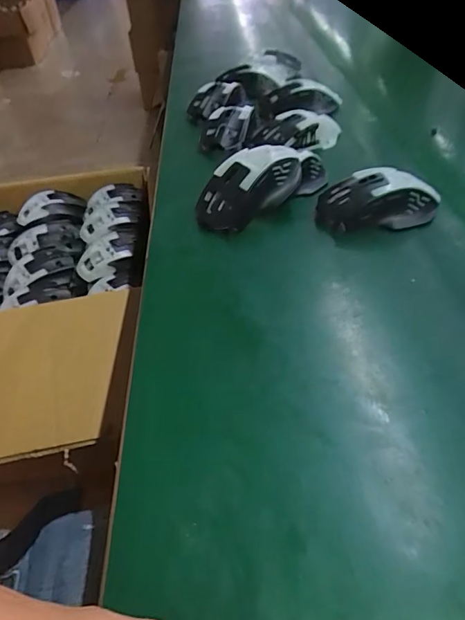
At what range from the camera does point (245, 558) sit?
0.22 m

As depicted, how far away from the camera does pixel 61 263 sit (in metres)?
0.66

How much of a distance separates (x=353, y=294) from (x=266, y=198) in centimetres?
12.9

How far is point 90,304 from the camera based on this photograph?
1.820 ft

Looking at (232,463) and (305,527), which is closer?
(305,527)

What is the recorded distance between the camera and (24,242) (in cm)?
70.1

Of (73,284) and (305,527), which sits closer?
(305,527)

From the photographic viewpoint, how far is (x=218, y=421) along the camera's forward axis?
282 mm

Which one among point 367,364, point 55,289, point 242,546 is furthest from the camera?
point 55,289

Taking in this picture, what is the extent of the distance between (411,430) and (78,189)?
2.406 feet

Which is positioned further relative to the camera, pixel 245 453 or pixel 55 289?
pixel 55 289

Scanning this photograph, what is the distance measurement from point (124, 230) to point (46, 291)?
0.16m

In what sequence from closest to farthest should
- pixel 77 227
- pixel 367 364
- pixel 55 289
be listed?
pixel 367 364
pixel 55 289
pixel 77 227

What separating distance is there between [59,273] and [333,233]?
42.1 centimetres

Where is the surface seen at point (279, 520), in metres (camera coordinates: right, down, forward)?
(0.025, 0.111, 0.233)

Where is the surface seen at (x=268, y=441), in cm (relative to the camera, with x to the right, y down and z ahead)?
(2.2, 8.0, 26.9)

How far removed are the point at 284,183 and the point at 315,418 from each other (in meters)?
0.23

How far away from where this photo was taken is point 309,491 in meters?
0.24

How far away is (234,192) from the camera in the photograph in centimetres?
41.5

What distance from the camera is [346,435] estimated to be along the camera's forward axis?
264 millimetres

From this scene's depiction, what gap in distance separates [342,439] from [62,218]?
24.73 inches

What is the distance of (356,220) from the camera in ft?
1.31

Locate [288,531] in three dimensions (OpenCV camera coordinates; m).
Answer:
(0.029, 0.114, 0.228)
